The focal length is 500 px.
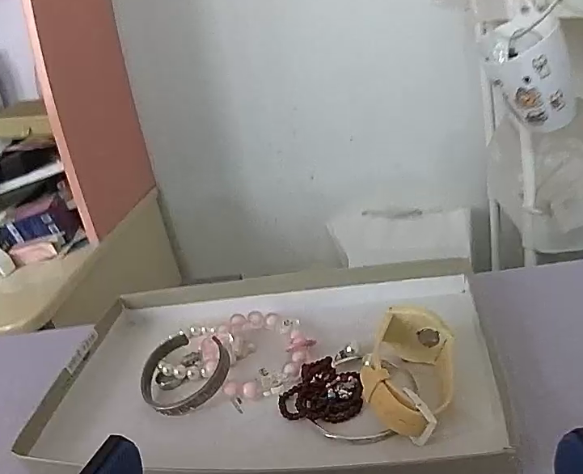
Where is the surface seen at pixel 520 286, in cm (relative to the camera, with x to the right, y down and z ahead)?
(17.5, 3.6, 35.4)

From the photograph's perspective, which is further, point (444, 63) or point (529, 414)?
point (444, 63)

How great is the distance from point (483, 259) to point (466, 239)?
0.090 metres

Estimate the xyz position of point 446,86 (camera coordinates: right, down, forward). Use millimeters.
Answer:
(250, -254, 775)

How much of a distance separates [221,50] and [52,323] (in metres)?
0.507

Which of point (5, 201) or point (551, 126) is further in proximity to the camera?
point (5, 201)

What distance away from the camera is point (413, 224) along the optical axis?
0.828 meters

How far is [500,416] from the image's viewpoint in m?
0.232

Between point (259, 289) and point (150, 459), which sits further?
point (259, 289)

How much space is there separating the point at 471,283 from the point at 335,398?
0.439 ft

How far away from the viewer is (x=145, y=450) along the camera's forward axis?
0.279m

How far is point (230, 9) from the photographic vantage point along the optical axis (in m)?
0.760

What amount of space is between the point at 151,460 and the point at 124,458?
0.650 feet

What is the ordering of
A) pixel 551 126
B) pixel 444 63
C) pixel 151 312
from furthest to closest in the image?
pixel 444 63 → pixel 551 126 → pixel 151 312

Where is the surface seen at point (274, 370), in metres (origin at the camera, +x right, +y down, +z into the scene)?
(-0.012, 0.089, 0.325)

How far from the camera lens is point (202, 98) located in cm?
82.8

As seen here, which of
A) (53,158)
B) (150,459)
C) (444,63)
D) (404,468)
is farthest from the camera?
(444,63)

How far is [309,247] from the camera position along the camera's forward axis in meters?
0.926

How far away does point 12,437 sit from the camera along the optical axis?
312 mm

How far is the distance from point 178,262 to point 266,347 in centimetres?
63.5

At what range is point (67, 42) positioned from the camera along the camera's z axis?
0.627 m

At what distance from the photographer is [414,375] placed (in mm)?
290

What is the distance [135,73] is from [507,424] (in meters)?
0.807
